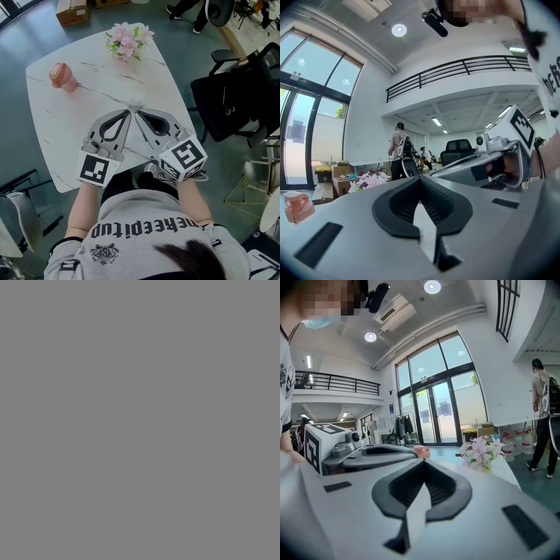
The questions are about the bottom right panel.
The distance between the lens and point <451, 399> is 8.5 ft.
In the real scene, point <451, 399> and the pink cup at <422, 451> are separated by 8.4 ft, point to point.
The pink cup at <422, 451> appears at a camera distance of 1.3 ft.
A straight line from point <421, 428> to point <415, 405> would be 3.2 ft long.
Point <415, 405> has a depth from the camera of 10.9 ft.
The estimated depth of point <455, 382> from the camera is 8.2 ft.
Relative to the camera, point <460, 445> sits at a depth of 8.2 ft.
